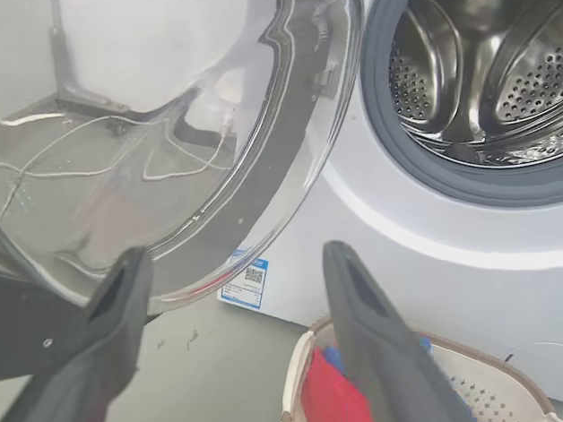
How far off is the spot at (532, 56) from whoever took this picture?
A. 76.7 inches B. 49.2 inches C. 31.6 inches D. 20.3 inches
C. 31.6 inches
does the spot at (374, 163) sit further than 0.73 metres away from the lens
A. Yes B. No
B. No
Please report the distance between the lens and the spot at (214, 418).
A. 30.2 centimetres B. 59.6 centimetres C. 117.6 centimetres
B. 59.6 centimetres
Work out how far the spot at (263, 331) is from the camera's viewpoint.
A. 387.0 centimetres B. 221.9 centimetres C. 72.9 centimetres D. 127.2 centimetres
C. 72.9 centimetres
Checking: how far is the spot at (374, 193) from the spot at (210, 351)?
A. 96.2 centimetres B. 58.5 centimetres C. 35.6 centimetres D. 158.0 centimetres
C. 35.6 centimetres
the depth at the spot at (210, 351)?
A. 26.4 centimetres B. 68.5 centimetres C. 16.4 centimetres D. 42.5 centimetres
B. 68.5 centimetres
